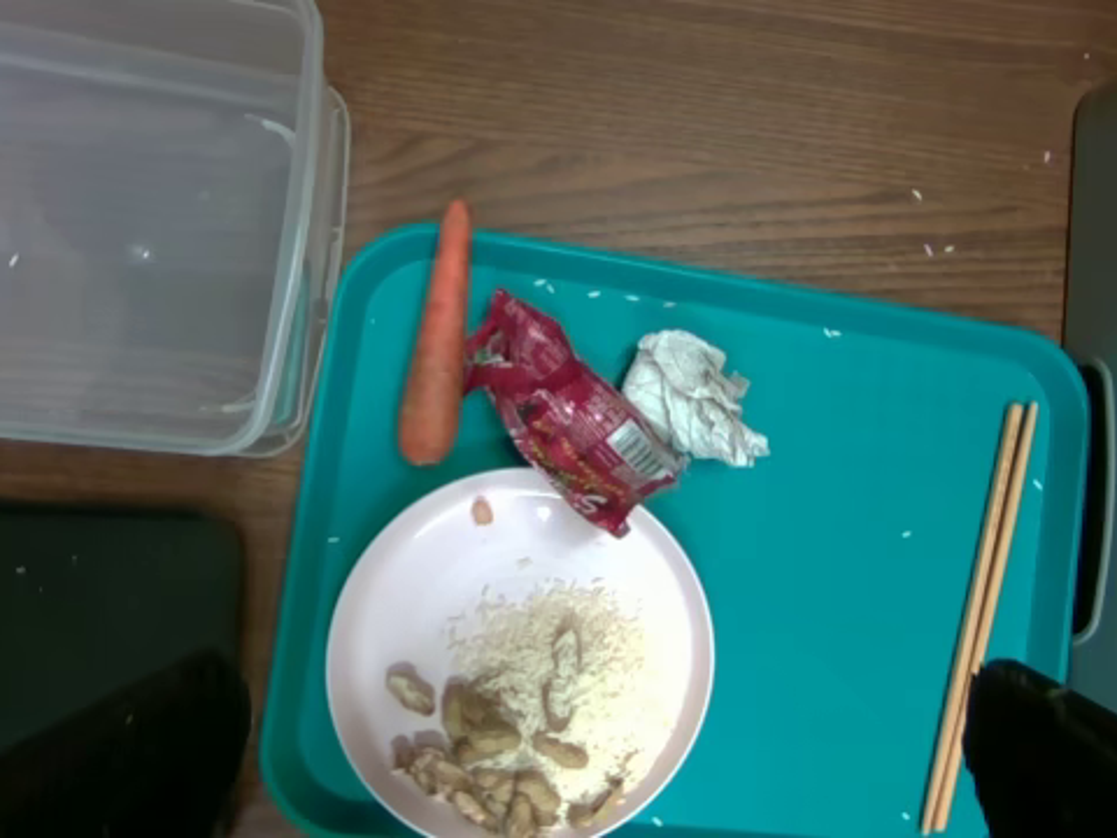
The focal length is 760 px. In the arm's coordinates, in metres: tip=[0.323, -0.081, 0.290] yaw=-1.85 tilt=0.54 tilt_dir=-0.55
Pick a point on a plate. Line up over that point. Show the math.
Plate: pixel (445, 559)
Going straight down, the gripper lands at: (513, 523)
Error right in the image ≈ -0.033 m
Error up in the image ≈ -0.018 m
Image right, in the arm's axes = (cos(yaw), sin(yaw)) = (cos(-1.85), sin(-1.85)) = (-0.276, -0.961)
Image up, in the arm's axes = (-sin(yaw), cos(yaw)) = (0.961, -0.276)
Move = error right × image right + error up × image up = -0.033 × (-0.276, -0.961) + (-0.018) × (0.961, -0.276) = (-0.008, 0.037) m
Target = tip + move = (0.323, -0.081) + (-0.008, 0.037) = (0.315, -0.044) m
Length of the move = √((-0.008)² + 0.037²) = 0.038 m
Lined up before the move (within 0.02 m)? 0.038 ≥ 0.02, so no
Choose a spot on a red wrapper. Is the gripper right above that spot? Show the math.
Red wrapper: pixel (585, 438)
Going straight down, the gripper lands at: (513, 523)
Error right in the image ≈ 0.034 m
Error up in the image ≈ 0.042 m
Image right, in the arm's axes = (cos(yaw), sin(yaw)) = (cos(-1.85), sin(-1.85)) = (-0.276, -0.961)
Image up, in the arm's axes = (-sin(yaw), cos(yaw)) = (0.961, -0.276)
Move = error right × image right + error up × image up = 0.034 × (-0.276, -0.961) + 0.042 × (0.961, -0.276) = (0.031, -0.044) m
Target = tip + move = (0.323, -0.081) + (0.031, -0.044) = (0.354, -0.125) m
Length of the move = √(0.031² + (-0.044)²) = 0.054 m
Lined up (within 0.02 m)? 0.054 ≥ 0.02, so no
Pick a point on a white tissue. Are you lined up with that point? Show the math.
White tissue: pixel (682, 394)
Going straight down, the gripper lands at: (513, 523)
Error right in the image ≈ 0.079 m
Error up in the image ≈ 0.063 m
Image right, in the arm's axes = (cos(yaw), sin(yaw)) = (cos(-1.85), sin(-1.85)) = (-0.276, -0.961)
Image up, in the arm's axes = (-sin(yaw), cos(yaw)) = (0.961, -0.276)
Move = error right × image right + error up × image up = 0.079 × (-0.276, -0.961) + 0.063 × (0.961, -0.276) = (0.039, -0.093) m
Target = tip + move = (0.323, -0.081) + (0.039, -0.093) = (0.362, -0.174) m
Length of the move = √(0.039² + (-0.093)²) = 0.101 m
Lined up (within 0.02 m)? 0.101 ≥ 0.02, so no
